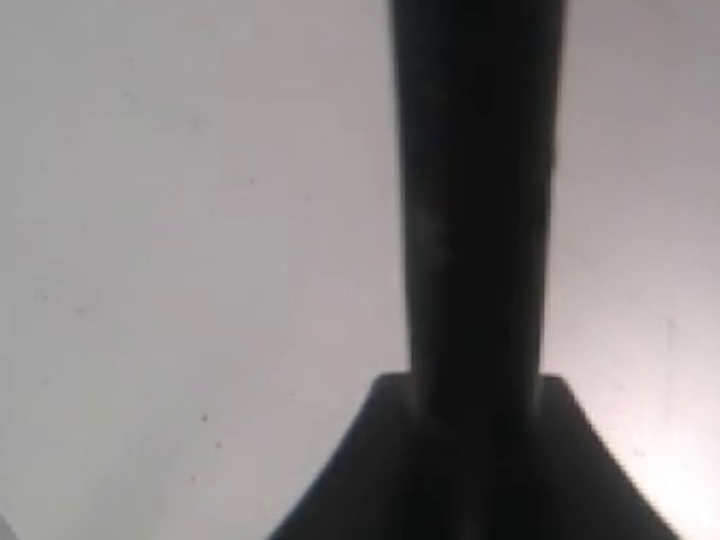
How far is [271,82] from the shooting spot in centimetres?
18.2

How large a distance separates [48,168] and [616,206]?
0.486 feet

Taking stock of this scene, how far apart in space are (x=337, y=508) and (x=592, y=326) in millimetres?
104

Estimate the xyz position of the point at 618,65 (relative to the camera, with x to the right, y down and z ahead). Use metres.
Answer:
(0.034, -0.027, 0.137)

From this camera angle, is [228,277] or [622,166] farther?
[228,277]

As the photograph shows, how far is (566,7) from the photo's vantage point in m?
0.134

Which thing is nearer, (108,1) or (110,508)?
(108,1)

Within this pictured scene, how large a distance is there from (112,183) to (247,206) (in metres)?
0.041

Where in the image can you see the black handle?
(478,26)

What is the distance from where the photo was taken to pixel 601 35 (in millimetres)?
134

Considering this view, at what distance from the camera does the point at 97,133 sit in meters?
0.229

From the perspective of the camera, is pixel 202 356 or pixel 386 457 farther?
pixel 202 356

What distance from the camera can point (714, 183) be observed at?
143 millimetres

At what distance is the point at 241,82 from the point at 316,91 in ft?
0.055

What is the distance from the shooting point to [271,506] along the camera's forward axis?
13.92 inches

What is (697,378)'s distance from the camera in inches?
7.02

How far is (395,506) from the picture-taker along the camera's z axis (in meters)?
0.089

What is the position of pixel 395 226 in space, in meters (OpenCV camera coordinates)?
(0.006, -0.008, 0.194)
